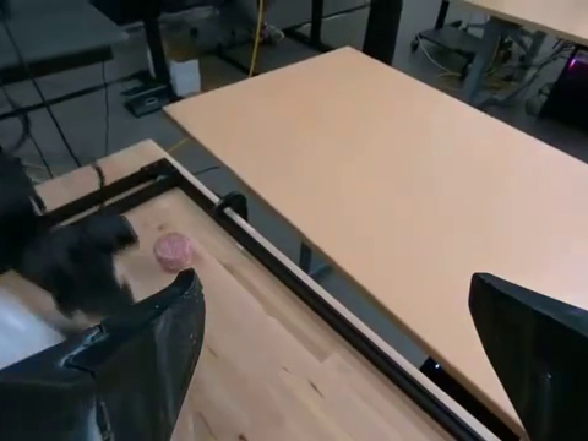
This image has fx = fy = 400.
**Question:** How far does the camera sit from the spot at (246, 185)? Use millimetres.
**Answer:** About 899 millimetres.

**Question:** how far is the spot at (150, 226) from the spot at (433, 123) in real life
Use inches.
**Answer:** roughly 31.1 inches

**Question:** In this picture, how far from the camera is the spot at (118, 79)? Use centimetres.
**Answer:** Maybe 279.9 centimetres.

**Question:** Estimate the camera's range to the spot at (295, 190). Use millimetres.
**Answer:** Its depth is about 886 millimetres.

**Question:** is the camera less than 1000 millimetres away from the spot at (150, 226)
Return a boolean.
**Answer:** true

